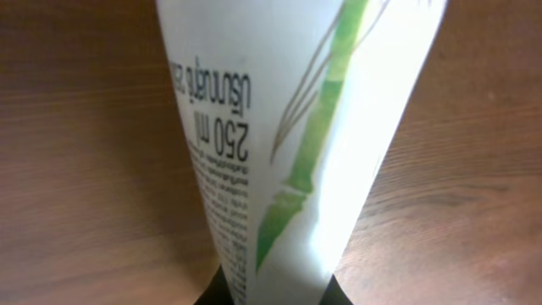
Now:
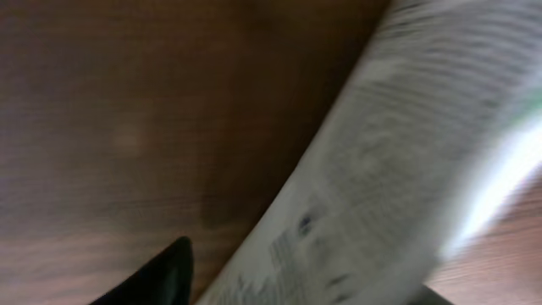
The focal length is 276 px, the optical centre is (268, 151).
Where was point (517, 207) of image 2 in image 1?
[367, 205]
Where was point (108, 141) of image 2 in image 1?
[12, 191]
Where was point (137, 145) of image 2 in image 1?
[37, 192]
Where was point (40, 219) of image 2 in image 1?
out of view
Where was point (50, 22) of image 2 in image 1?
out of view
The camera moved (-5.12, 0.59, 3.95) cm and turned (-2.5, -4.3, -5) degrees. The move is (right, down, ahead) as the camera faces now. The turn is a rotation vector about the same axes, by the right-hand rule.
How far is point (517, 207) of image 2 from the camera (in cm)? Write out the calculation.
In image 1: (367, 205)
Lens distortion: small
With the camera's turn undone = (367, 205) rotated by (2.5, 4.3, 5) degrees = (385, 204)
Parallax in x = 385 - 517 = -132 px
Pixels from centre = 385 - 268 = 117 px
Depth = (focal length * move right - pixels from centre * move ahead) / parallax = (276 * (-5.12) - 117 * 3.95) / (-132) = (-1413.12 - 462.15) / (-132) = -1875.27 / (-132) = 14.2 cm
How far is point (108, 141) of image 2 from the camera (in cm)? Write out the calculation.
In image 1: (12, 191)
Lens distortion: small
With the camera's turn undone = (12, 191) rotated by (2.5, 4.3, 5) degrees = (47, 157)
Parallax in x = 47 - 108 = -61 px
Pixels from centre = 47 - 268 = -221 px
Depth = (focal length * move right - pixels from centre * move ahead) / parallax = (276 * (-5.12) - (-221) * 3.95) / (-61) = (-1413.12 - (-872.95)) / (-61) = -540.17 / (-61) = 8.9 cm
